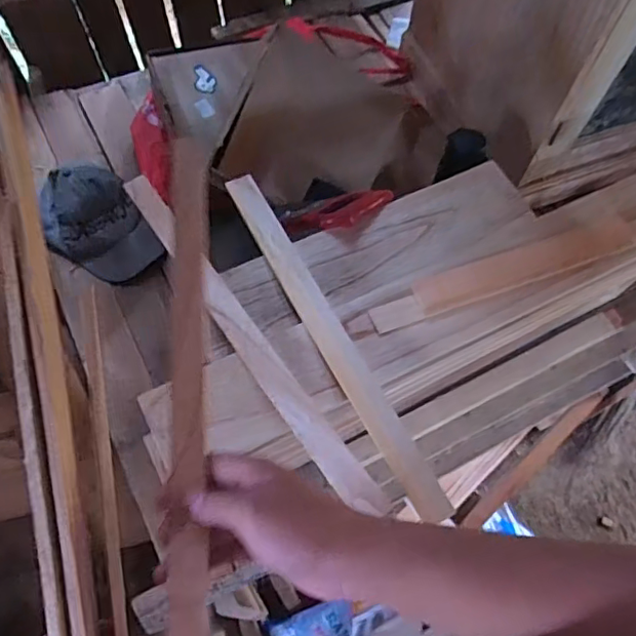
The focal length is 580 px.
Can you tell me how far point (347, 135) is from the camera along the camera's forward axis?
3.058ft

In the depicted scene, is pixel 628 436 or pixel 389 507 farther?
pixel 628 436

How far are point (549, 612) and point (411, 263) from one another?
470mm

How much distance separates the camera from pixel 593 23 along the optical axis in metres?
0.76

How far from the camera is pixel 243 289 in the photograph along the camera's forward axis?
0.71 m

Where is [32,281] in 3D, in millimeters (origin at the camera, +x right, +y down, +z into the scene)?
(-196, -25, 396)

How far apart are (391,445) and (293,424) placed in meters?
0.10

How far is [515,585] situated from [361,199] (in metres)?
0.56

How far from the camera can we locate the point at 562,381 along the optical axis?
950 mm

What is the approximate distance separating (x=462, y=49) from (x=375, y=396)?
73.3 centimetres

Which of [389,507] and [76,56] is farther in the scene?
[76,56]

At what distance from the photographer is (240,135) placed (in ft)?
2.84

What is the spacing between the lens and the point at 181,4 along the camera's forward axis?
4.186 feet

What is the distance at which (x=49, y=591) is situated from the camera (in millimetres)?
370

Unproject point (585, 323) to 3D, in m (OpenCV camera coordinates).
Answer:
(0.430, 0.009, 0.930)

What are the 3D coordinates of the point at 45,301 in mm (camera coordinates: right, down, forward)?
(-195, -12, 414)

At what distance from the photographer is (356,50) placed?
1.22 metres

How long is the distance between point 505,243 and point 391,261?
150 mm

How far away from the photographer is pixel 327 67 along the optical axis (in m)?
0.89

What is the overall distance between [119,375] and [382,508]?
49.8cm

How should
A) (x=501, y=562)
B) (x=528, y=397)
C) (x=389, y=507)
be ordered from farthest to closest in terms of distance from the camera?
(x=528, y=397) > (x=389, y=507) > (x=501, y=562)

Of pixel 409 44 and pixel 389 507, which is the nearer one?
pixel 389 507

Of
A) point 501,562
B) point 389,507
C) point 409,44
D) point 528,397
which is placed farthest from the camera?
point 409,44
